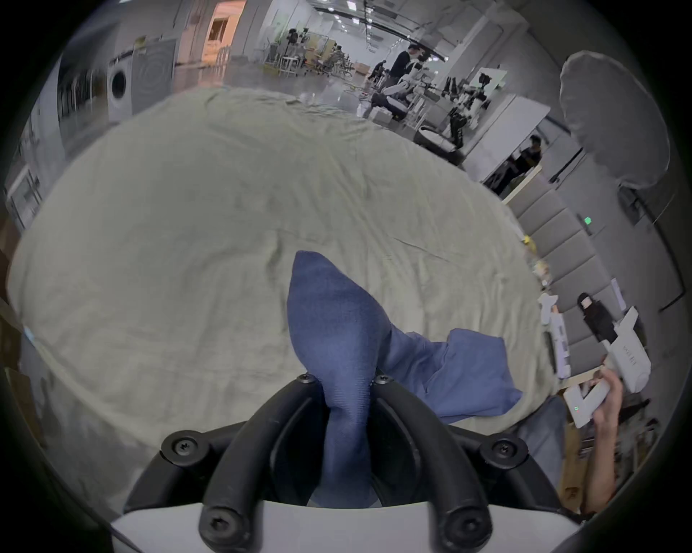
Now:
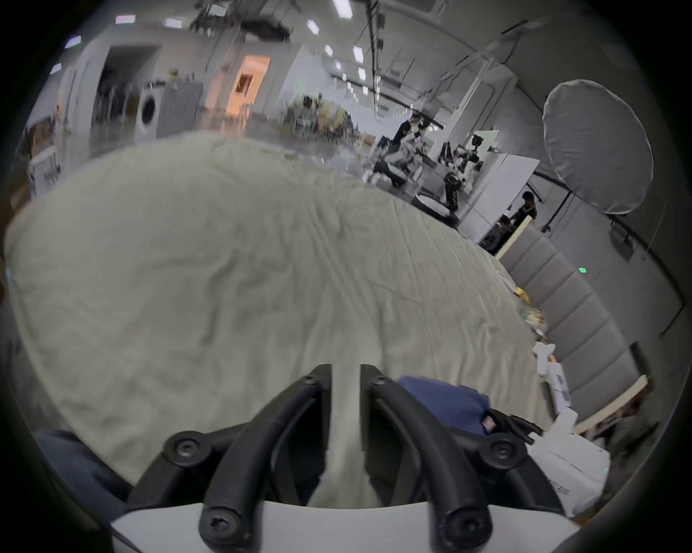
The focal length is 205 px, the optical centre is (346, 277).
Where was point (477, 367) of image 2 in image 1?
[492, 317]
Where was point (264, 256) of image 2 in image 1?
[306, 229]
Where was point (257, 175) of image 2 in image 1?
[266, 132]
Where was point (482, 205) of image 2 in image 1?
[488, 142]
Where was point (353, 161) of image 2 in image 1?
[346, 92]
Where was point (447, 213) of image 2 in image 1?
[452, 149]
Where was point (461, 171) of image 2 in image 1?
[467, 107]
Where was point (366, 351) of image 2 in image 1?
[410, 312]
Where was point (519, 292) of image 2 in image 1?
[527, 241]
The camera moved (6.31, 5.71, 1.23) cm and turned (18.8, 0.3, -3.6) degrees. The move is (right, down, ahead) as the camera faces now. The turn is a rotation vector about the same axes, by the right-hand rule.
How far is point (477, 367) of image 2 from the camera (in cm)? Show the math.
Match in image 1: (492, 317)
Lens distortion: too large to triangulate
Estimated depth: about 32.4 cm
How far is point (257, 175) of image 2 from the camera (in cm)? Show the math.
Match in image 1: (266, 132)
Lens distortion: too large to triangulate
Estimated depth: about 49.7 cm
